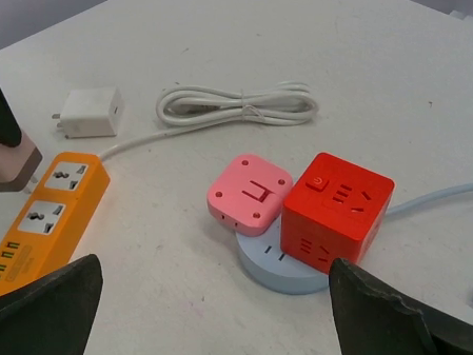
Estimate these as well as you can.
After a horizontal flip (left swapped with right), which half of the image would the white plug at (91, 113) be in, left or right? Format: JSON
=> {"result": "right"}
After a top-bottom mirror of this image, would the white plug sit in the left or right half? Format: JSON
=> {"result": "left"}
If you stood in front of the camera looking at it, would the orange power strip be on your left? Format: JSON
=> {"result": "no"}
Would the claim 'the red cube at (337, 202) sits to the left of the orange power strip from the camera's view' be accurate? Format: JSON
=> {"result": "no"}
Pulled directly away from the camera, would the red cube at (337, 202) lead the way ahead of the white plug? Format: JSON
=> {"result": "no"}
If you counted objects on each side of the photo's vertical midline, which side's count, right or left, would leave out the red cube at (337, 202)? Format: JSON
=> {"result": "left"}
